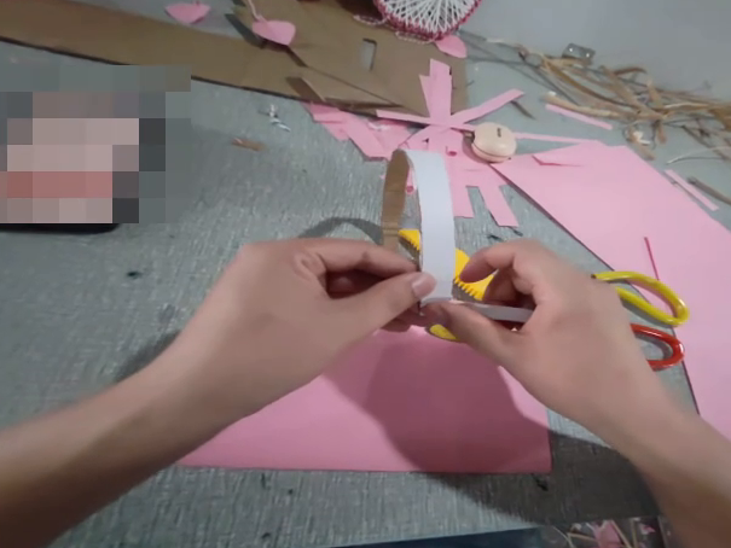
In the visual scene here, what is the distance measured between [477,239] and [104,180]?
0.942ft

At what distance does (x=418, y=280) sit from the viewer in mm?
181

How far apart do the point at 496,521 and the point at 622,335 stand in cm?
16.6

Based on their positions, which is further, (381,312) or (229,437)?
(229,437)

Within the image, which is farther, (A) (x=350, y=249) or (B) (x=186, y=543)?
(B) (x=186, y=543)

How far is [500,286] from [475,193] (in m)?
0.212

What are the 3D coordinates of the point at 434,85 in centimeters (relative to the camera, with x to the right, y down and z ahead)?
(8.9, -31.0, 48.0)

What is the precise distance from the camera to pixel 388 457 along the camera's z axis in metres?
0.221

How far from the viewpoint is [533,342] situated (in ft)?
0.529

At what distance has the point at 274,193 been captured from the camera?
34.5 cm

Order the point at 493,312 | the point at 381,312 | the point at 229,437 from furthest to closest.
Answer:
the point at 229,437, the point at 493,312, the point at 381,312

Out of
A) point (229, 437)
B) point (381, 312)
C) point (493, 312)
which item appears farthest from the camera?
point (229, 437)

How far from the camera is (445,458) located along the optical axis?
22.2 cm

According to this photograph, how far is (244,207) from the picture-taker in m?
0.333

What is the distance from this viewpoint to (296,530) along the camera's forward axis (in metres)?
0.201

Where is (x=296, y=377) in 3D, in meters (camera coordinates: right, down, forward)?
(-0.024, 0.052, 0.153)

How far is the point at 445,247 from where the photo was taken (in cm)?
18.4

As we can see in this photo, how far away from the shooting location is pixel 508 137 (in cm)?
39.9

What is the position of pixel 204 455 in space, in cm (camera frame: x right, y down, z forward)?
(-8.2, 12.9, 22.4)

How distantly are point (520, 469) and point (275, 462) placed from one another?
5.70 inches

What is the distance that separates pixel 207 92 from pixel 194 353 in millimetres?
381

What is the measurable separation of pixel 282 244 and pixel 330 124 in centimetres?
30.2
